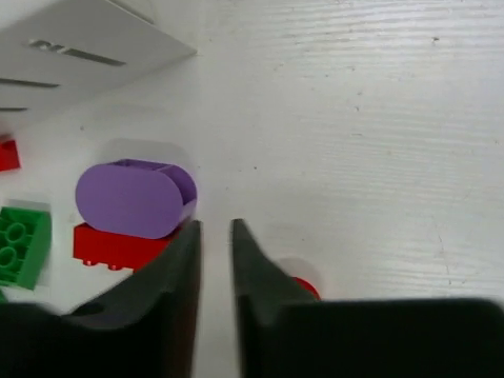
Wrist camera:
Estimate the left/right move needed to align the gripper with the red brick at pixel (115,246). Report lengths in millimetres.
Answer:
left 61 mm
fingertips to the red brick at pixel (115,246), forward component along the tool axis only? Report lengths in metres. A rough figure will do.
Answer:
0.04 m
